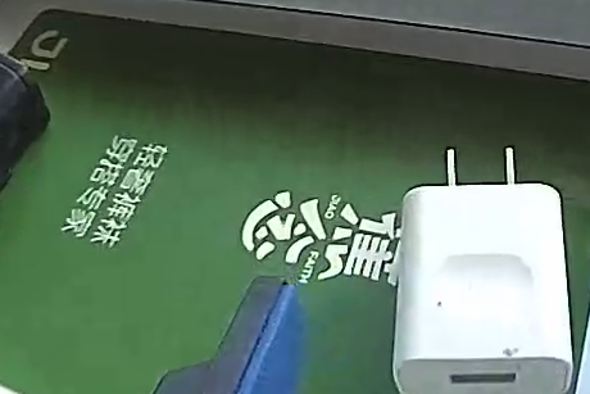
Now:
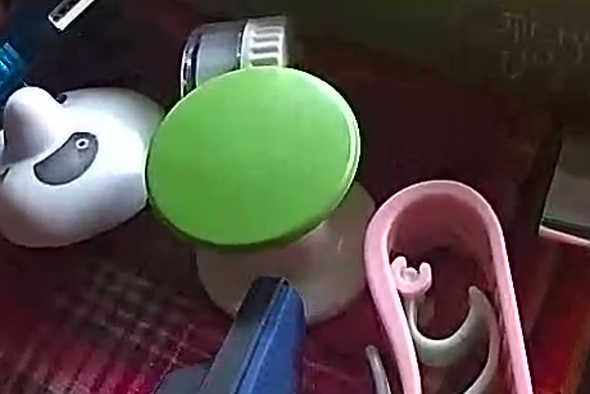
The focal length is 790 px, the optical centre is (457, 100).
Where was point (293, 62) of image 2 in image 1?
out of view
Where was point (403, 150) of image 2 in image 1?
out of view
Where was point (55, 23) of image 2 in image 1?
out of view
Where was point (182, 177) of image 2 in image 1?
out of view
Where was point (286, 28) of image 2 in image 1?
out of view
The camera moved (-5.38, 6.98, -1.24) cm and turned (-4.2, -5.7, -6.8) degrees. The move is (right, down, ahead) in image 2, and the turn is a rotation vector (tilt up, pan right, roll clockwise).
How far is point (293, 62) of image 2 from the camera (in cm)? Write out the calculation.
Same point in image 1: out of view, so can't triangulate
Depth ≈ 13.7 cm
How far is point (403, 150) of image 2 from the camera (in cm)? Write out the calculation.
Same point in image 1: out of view, so can't triangulate
Depth ≈ 15.0 cm
